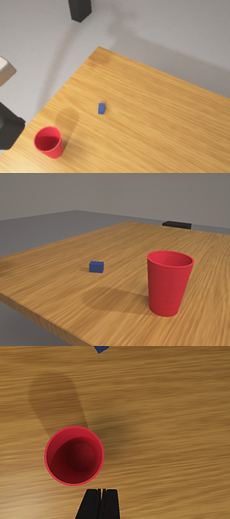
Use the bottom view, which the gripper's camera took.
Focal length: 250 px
How far into the scene is the cup at (73,455), counting from the camera in inches?
about 18.4 inches
What's the camera depth reading for pixel (191,503) in inches?
about 18.6 inches
Please verify whether the lens is less than 13 inches from pixel (226,406). Reply YES or NO.
NO
